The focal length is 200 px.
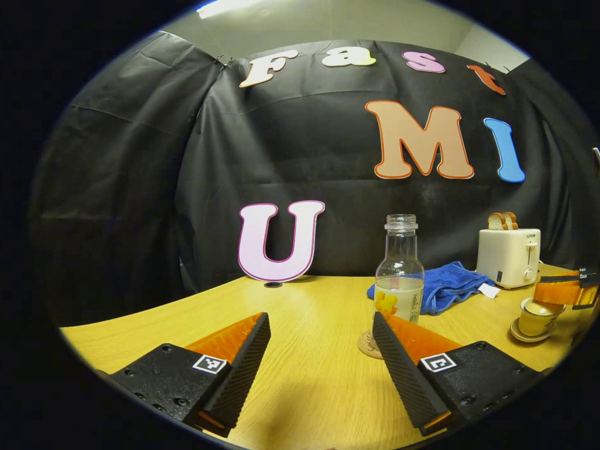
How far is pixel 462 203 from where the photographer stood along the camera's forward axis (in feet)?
1.71

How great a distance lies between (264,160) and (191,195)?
33.0 cm

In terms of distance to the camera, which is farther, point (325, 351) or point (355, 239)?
point (355, 239)

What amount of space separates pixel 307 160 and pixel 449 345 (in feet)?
2.32

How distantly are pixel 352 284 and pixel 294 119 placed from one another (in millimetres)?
706

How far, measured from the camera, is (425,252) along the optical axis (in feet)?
1.92

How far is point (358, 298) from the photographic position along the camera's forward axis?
45.2 cm

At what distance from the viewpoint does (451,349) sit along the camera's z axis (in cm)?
6.5

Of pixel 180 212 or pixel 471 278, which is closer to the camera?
pixel 471 278

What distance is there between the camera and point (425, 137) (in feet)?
1.70

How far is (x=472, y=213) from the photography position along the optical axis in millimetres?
511

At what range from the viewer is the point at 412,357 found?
70 mm

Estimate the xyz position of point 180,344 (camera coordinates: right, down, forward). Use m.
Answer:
(-0.200, 0.209, 0.223)

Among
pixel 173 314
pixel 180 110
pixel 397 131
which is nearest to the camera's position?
pixel 173 314

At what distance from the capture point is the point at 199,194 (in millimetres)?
720

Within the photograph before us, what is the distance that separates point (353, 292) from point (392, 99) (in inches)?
30.45

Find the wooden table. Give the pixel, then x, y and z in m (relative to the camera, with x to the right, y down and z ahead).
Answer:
[309,312], at (0.016, 0.208, 0.383)

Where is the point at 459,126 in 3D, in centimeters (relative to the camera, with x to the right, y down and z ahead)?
(56.8, -42.5, 47.4)

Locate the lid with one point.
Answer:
[541,307]
